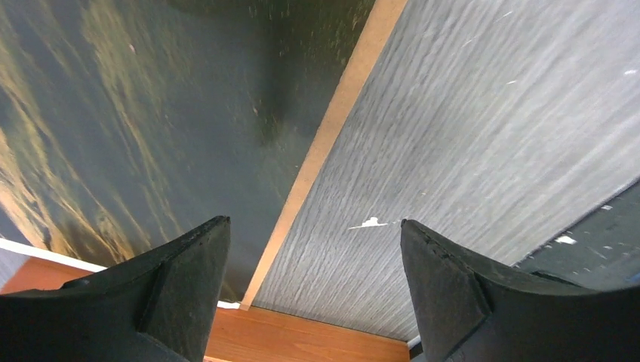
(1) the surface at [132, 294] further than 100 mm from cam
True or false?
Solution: False
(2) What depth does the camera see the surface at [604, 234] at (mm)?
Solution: 172 mm
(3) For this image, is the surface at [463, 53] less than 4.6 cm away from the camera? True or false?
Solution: False
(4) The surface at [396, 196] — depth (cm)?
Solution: 17.2 cm
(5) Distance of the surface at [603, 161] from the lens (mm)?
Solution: 141 mm
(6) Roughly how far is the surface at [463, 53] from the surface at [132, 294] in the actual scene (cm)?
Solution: 12.5 cm
